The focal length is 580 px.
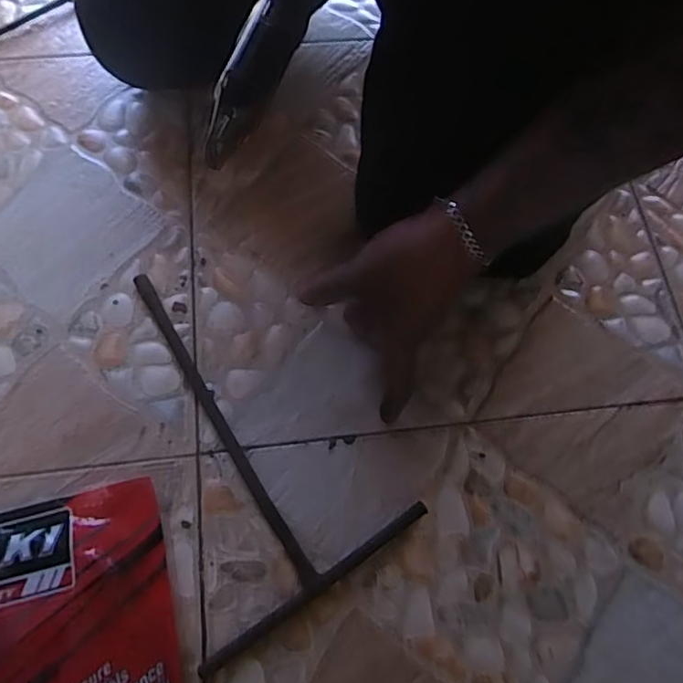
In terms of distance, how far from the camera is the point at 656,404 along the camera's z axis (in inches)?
17.44

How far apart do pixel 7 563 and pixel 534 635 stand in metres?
0.35

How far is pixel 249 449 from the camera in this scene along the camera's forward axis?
42.7 cm

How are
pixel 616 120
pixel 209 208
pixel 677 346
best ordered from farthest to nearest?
pixel 209 208 > pixel 677 346 > pixel 616 120

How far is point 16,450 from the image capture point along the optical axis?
0.42 m

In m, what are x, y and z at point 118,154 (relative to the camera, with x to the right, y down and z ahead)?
(-0.200, -0.167, 0.521)

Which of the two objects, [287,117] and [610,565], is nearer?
[610,565]

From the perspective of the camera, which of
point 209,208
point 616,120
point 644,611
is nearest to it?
point 616,120

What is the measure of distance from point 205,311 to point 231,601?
0.703 ft

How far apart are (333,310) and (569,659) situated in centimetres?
29.2

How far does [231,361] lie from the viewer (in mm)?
454

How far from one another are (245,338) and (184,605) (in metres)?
0.19

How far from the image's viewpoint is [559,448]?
1.406ft

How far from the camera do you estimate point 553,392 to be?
0.45 m

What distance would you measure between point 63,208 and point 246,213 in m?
0.15

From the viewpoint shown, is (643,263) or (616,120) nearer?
(616,120)

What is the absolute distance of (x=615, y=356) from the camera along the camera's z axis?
453 millimetres

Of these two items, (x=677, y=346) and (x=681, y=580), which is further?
(x=677, y=346)

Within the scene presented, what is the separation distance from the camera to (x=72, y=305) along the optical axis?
0.47m

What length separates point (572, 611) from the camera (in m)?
0.39

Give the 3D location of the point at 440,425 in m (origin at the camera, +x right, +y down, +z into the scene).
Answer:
(0.075, 0.063, 0.441)

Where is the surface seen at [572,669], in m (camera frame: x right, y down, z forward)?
(0.150, 0.214, 0.382)

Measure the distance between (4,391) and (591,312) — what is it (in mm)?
460
